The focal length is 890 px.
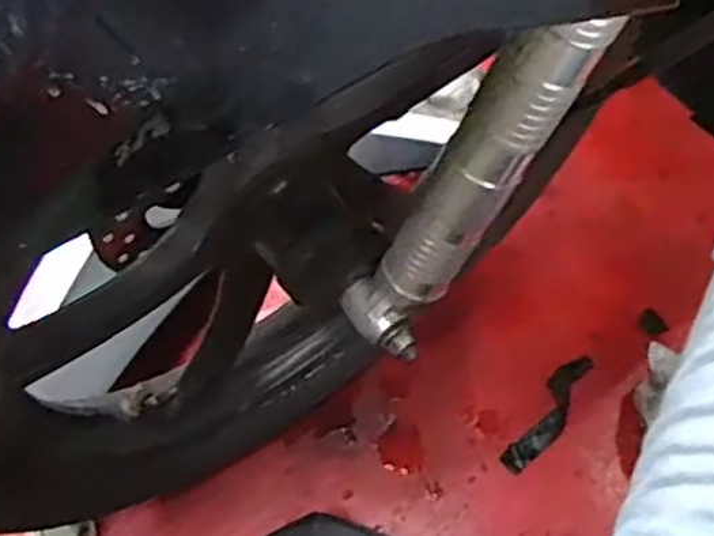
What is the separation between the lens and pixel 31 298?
0.626m

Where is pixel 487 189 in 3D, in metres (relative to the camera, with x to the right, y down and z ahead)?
(0.054, -0.033, 0.372)

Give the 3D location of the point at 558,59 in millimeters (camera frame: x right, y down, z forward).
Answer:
(73, -76, 327)

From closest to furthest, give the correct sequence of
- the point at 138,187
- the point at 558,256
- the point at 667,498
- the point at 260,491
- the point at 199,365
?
the point at 667,498, the point at 138,187, the point at 199,365, the point at 260,491, the point at 558,256

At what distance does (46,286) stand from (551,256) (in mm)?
390

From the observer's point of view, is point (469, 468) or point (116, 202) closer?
point (116, 202)

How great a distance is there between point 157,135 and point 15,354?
12.1cm

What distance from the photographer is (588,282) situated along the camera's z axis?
2.308 ft

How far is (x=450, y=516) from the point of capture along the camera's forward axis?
0.646 meters

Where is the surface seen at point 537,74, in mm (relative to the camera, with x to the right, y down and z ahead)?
(67, -71, 330)

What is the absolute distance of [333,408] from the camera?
68.1 centimetres

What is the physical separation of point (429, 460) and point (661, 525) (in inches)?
15.39

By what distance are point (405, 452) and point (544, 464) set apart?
0.102 m

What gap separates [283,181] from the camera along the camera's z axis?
463mm

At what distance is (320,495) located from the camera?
65.1cm

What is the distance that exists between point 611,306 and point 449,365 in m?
0.133

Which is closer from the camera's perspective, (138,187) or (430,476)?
(138,187)

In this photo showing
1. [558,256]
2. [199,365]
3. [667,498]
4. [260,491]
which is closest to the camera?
[667,498]

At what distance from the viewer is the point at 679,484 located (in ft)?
0.923

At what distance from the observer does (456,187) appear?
1.224 ft

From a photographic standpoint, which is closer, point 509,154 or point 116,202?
point 509,154

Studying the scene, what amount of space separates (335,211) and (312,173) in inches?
0.93

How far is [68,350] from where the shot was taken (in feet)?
1.467
